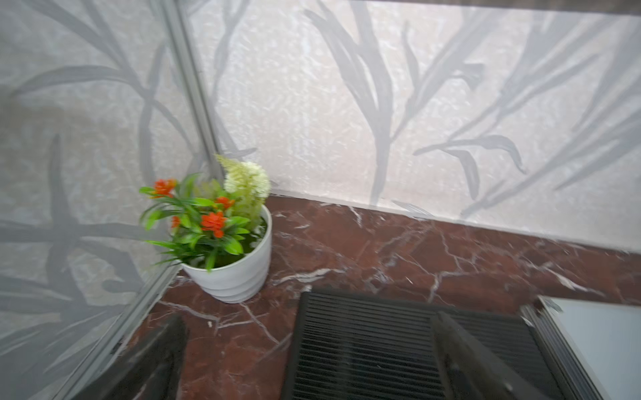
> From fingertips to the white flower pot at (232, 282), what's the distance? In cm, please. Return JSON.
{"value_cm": 22.6}
